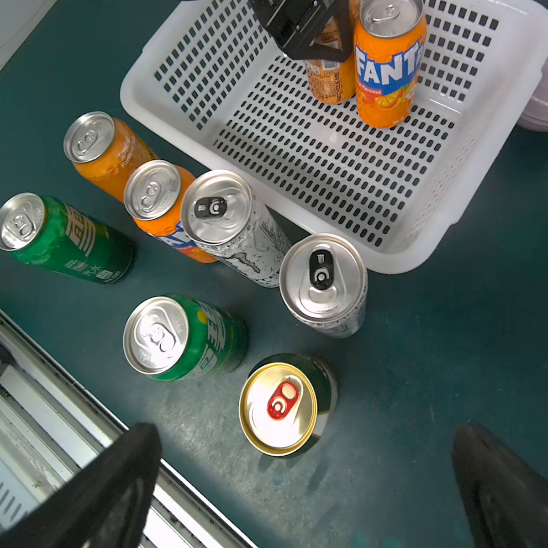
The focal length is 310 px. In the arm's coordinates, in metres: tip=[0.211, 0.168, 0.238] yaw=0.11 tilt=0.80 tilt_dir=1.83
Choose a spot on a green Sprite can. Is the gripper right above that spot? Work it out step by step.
Green Sprite can: pixel (49, 234)
Going straight down, the gripper lands at: (328, 409)
Gap right in the picture ≈ -0.257 m
Gap up in the picture ≈ 0.136 m
Picture right, in the arm's axes = (cos(yaw), sin(yaw)) = (cos(0.11), sin(0.11)) = (0.994, 0.110)
Picture up, in the arm's axes = (-sin(yaw), cos(yaw)) = (-0.110, 0.994)
Move = gap right × picture right + gap up × picture up = -0.257 × (0.994, 0.110) + 0.136 × (-0.110, 0.994) = (-0.270, 0.107) m
Target = tip + move = (0.211, 0.168) + (-0.270, 0.107) = (-0.059, 0.275) m
Distance to move = √((-0.270)² + 0.107²) = 0.290 m
Lined up (within 0.02 m)? 0.290 ≥ 0.02, so no
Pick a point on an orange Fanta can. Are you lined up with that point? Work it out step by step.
Orange Fanta can: pixel (392, 29)
Going straight down, the gripper lands at: (328, 409)
Gap right in the picture ≈ 0.066 m
Gap up in the picture ≈ 0.287 m
Picture right, in the arm's axes = (cos(yaw), sin(yaw)) = (cos(0.11), sin(0.11)) = (0.994, 0.110)
Picture up, in the arm's axes = (-sin(yaw), cos(yaw)) = (-0.110, 0.994)
Move = gap right × picture right + gap up × picture up = 0.066 × (0.994, 0.110) + 0.287 × (-0.110, 0.994) = (0.034, 0.293) m
Target = tip + move = (0.211, 0.168) + (0.034, 0.293) = (0.245, 0.461) m
Distance to move = √(0.034² + 0.293²) = 0.295 m
Lined up (within 0.02 m)? 0.295 ≥ 0.02, so no
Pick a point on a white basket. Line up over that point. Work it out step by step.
White basket: pixel (380, 187)
Going straight down, the gripper lands at: (328, 409)
Gap right in the picture ≈ 0.060 m
Gap up in the picture ≈ 0.216 m
Picture right, in the arm's axes = (cos(yaw), sin(yaw)) = (cos(0.11), sin(0.11)) = (0.994, 0.110)
Picture up, in the arm's axes = (-sin(yaw), cos(yaw)) = (-0.110, 0.994)
Move = gap right × picture right + gap up × picture up = 0.060 × (0.994, 0.110) + 0.216 × (-0.110, 0.994) = (0.036, 0.221) m
Target = tip + move = (0.211, 0.168) + (0.036, 0.221) = (0.247, 0.389) m
Distance to move = √(0.036² + 0.221²) = 0.224 m
Lined up already (within 0.02 m)? 0.224 ≥ 0.02, so no
